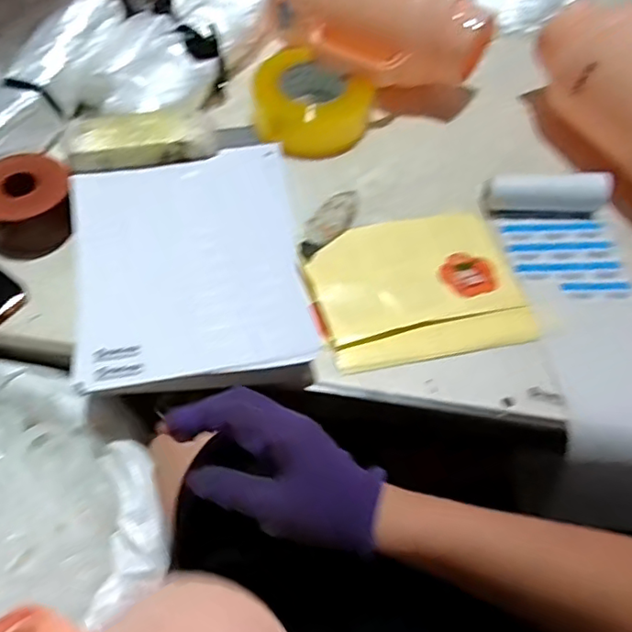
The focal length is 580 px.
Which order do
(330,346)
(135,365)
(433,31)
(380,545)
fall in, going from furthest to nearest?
(433,31), (330,346), (135,365), (380,545)

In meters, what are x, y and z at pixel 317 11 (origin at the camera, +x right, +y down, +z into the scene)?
(-0.004, -0.342, 0.695)

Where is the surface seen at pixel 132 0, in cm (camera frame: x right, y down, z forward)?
(-24.4, -40.7, 76.9)

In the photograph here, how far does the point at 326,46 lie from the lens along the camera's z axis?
2.314 ft

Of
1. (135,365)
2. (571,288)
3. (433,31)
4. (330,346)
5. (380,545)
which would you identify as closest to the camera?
(380,545)

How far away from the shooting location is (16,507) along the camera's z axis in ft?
1.614

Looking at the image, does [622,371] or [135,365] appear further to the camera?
[622,371]

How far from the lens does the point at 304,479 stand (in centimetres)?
36.3

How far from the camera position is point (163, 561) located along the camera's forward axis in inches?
18.20

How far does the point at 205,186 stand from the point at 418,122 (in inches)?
11.78

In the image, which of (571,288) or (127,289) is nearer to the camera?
(127,289)

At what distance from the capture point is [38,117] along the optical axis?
64.4cm

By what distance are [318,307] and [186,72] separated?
0.343 metres

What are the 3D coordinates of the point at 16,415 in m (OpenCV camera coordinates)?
(-0.297, 0.100, 0.537)

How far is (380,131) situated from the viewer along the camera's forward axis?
2.363 feet

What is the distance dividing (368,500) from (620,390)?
0.966ft

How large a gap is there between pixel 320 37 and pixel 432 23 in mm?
124

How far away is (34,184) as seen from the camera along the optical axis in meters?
0.571

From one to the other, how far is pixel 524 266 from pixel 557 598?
348mm

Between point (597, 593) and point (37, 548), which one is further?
point (37, 548)

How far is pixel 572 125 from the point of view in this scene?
2.334 ft

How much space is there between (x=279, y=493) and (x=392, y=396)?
0.199 meters

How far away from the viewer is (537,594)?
369 mm
